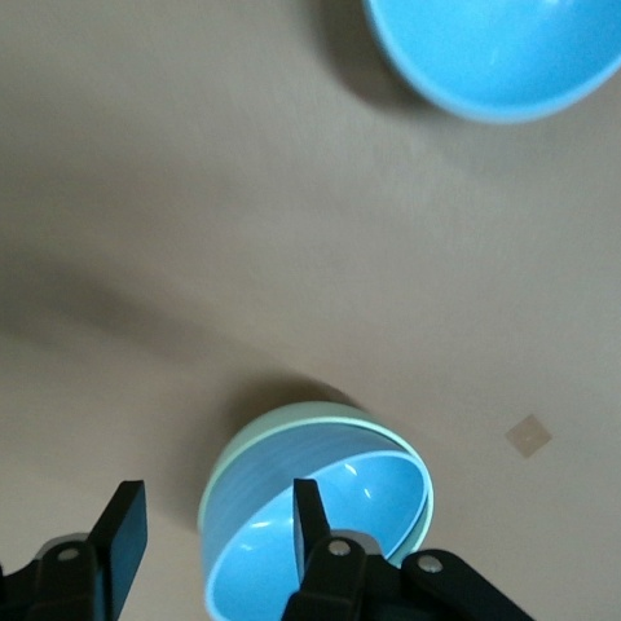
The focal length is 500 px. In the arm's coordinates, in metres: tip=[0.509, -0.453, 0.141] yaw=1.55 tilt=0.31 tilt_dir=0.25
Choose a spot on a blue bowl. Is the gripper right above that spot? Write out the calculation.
Blue bowl: pixel (496, 61)
Spot straight below the gripper: (212, 330)
Error right in the picture ≈ 0.141 m
Error up in the picture ≈ 0.141 m
Picture right, in the arm's axes = (cos(yaw), sin(yaw)) = (cos(1.55), sin(1.55)) = (0.021, 1.000)
Picture up, in the arm's axes = (-sin(yaw), cos(yaw)) = (-1.000, 0.021)
Move = error right × picture right + error up × picture up = 0.141 × (0.021, 1.000) + 0.141 × (-1.000, 0.021) = (-0.138, 0.144) m
New position = tip + move = (0.509, -0.453) + (-0.138, 0.144) = (0.371, -0.309) m
Length of the move = √((-0.138)² + 0.144²) = 0.199 m
Lined up (within 0.02 m)? 0.199 ≥ 0.02, so no
